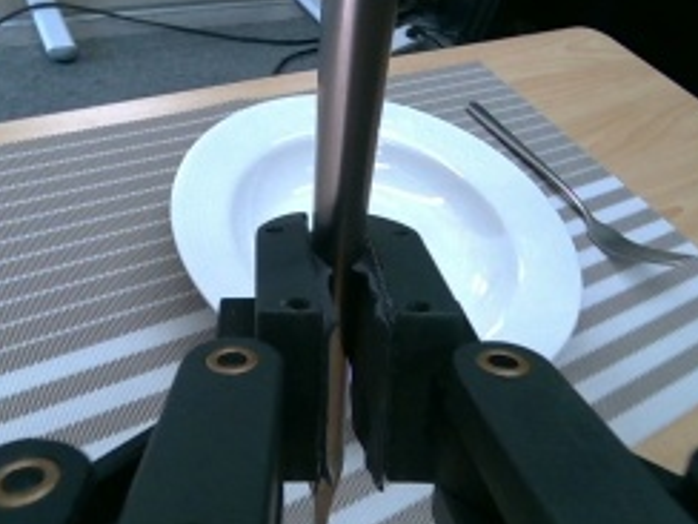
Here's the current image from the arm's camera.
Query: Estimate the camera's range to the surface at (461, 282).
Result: approx. 34.0 cm
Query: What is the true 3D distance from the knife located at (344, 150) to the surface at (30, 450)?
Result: approx. 5.6 cm
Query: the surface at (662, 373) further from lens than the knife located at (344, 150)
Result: yes
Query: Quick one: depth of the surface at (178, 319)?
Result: approx. 29.1 cm
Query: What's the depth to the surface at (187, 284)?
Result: approx. 30.5 cm
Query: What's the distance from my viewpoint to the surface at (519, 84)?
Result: approx. 52.0 cm
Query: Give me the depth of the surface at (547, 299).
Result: approx. 31.5 cm
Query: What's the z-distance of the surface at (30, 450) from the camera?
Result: approx. 6.1 cm
